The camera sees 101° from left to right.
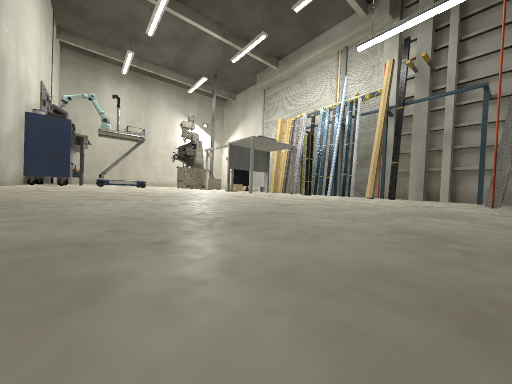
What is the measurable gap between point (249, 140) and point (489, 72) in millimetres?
3561

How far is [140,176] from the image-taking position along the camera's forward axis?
7.043 metres

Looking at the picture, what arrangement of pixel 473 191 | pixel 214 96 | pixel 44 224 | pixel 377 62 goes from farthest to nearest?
pixel 214 96, pixel 377 62, pixel 473 191, pixel 44 224

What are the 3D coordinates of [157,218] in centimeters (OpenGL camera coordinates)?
(-24.9, -6.7, -53.0)

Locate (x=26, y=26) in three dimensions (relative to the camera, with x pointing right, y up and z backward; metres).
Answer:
(-2.986, 2.153, -2.730)

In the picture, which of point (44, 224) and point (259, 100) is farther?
point (259, 100)

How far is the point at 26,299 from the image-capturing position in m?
0.150

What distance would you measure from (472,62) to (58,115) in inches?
247.22

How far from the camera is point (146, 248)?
0.919 feet

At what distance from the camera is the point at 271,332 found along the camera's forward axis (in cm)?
12.7

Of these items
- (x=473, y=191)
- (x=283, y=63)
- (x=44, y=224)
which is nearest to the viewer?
(x=44, y=224)

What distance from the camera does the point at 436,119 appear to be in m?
3.456

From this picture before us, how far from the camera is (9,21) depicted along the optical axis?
2.166 meters

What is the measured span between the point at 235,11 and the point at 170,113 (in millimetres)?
4291

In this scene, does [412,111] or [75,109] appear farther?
[75,109]

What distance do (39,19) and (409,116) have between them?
6.412 m

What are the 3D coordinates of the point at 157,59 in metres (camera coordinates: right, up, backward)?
(-2.856, 3.842, -6.086)

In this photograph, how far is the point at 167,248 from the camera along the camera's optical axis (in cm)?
28.4

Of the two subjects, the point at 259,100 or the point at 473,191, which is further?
the point at 259,100

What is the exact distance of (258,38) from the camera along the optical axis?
14.298ft

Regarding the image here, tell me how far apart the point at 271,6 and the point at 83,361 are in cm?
554.1

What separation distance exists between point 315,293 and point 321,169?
4388 millimetres

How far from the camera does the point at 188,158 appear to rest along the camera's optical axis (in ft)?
17.357
